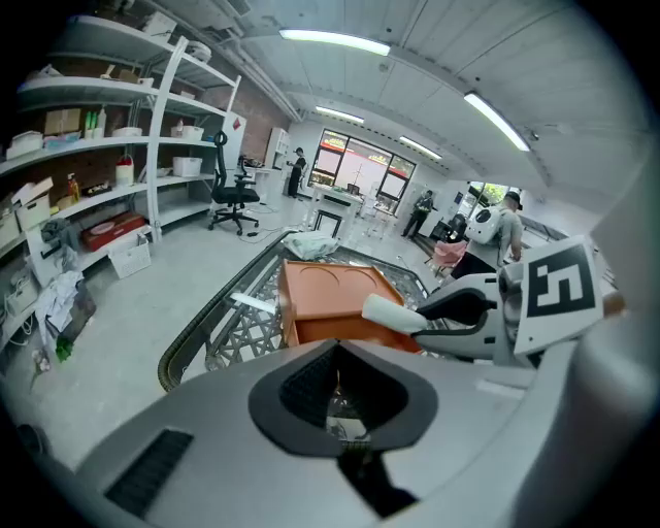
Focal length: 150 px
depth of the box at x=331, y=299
0.3 m.
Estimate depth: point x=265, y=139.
3.4 m.
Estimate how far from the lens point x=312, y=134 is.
4.2 m.
